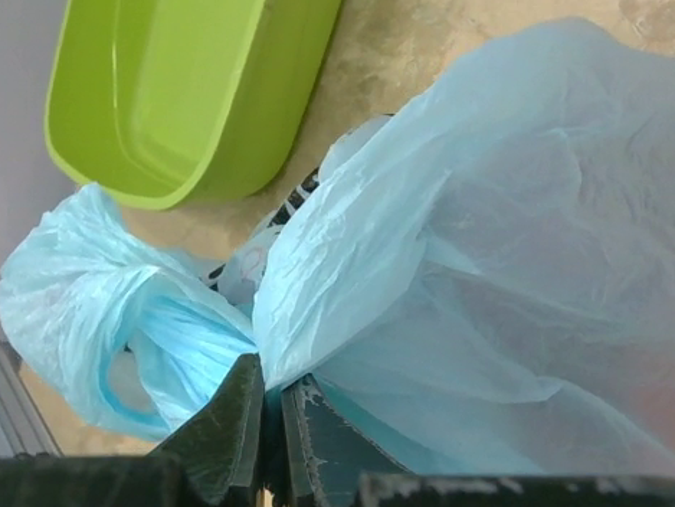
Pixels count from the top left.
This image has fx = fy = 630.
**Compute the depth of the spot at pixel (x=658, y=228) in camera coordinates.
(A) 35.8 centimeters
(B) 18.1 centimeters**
(B)

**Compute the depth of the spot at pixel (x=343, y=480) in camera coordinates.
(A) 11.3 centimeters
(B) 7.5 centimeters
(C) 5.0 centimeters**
(B)

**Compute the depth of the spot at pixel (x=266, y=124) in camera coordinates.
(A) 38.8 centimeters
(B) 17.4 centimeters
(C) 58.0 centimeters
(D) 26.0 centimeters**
(A)

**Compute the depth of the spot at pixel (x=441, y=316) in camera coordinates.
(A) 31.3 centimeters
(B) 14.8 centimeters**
(B)

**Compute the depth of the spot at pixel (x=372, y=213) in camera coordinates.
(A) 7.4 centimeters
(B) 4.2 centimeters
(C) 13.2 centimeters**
(C)

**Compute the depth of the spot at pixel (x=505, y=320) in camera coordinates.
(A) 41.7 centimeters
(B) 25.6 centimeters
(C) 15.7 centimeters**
(C)

